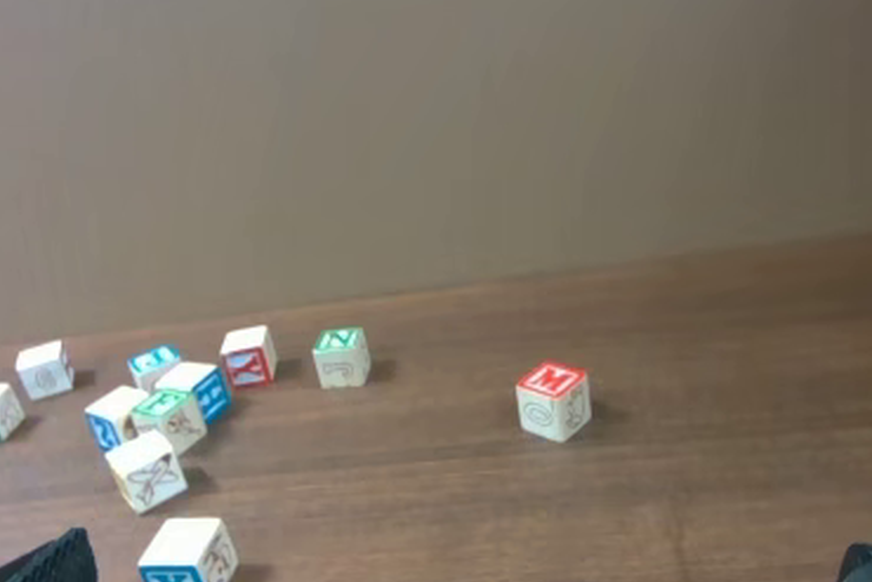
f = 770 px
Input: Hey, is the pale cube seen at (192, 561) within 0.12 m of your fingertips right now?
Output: No
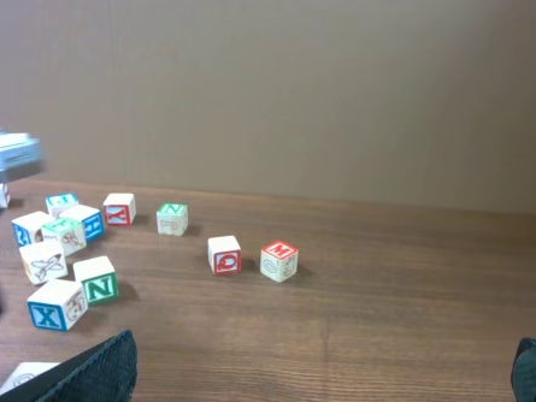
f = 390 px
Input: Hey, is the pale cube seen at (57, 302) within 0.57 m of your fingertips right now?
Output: Yes
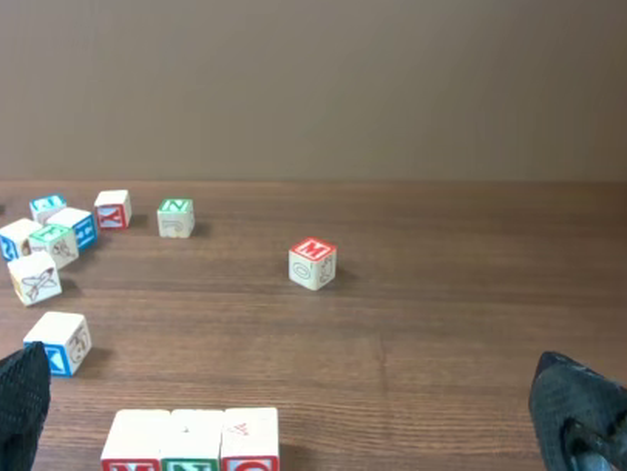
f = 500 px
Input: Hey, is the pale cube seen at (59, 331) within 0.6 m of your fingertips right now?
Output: Yes
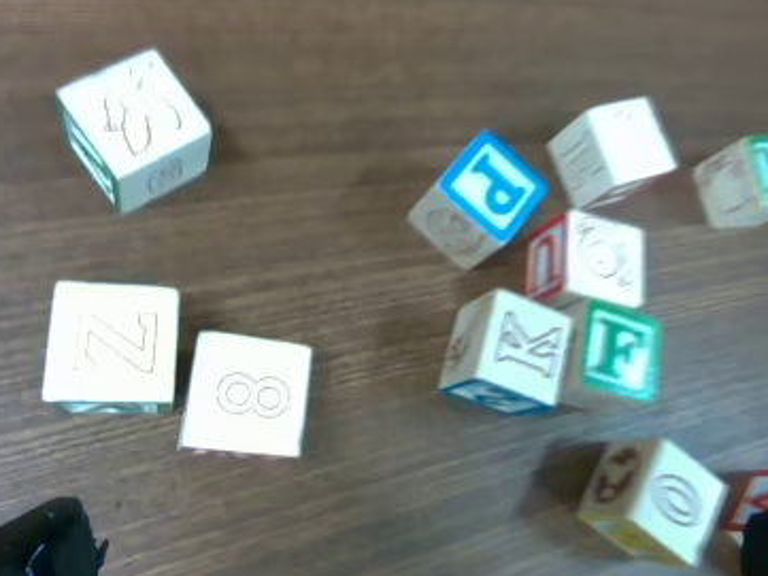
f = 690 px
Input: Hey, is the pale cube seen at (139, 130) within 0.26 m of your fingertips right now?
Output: Yes
